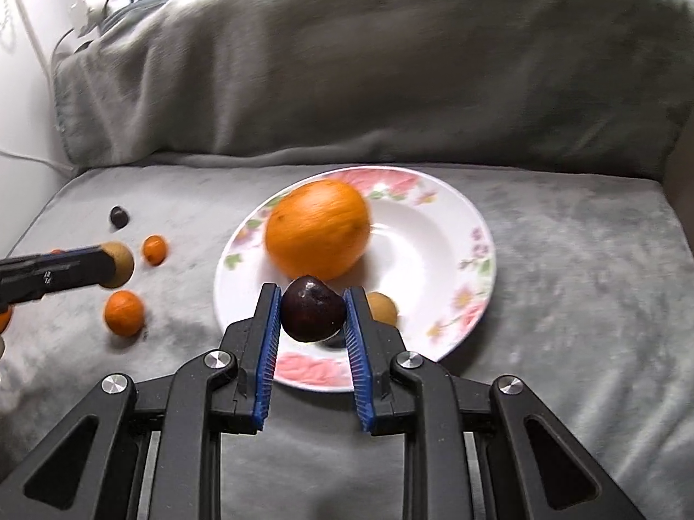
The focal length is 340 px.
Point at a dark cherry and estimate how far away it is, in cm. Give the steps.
Pixel: (312, 316)
Endpoints: (284, 292), (337, 332)
Apparent size = sqrt((337 - 284)^2 + (332 - 292)^2) = 66 px
Actual size ≈ 2.3 cm
Distance from the camera = focal length * actual size / apparent size = 340 * 2.3 / 66 = 11.8 cm
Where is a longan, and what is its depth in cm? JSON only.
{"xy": [383, 308], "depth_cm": 17.7}
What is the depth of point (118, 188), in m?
0.42
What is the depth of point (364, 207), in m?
0.20
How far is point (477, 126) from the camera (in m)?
0.27
